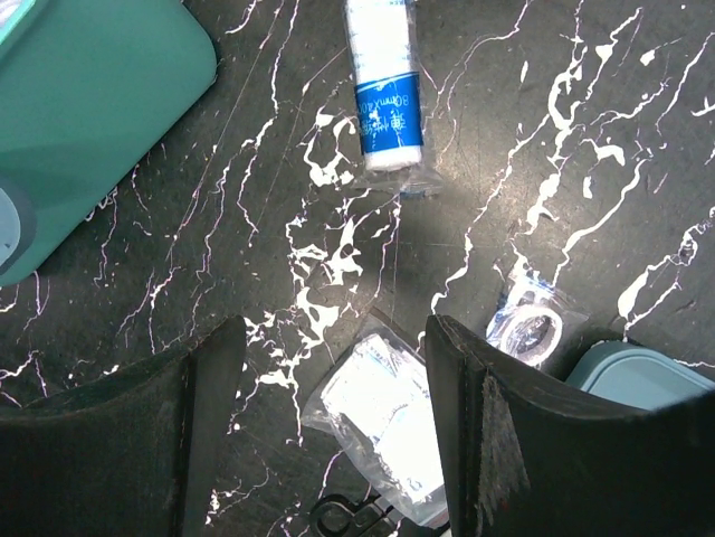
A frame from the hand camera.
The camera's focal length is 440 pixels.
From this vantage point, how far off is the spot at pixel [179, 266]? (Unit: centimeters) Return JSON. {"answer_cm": 27.0}
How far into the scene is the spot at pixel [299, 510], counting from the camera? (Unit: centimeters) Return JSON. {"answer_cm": 29.0}
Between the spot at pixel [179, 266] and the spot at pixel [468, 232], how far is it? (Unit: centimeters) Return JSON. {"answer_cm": 17.4}
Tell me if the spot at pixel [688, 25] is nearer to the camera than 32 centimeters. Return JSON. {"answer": true}
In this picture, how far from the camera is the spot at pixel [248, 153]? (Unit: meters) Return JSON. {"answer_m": 0.252}
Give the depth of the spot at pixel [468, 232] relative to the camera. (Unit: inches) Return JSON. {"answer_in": 9.6}
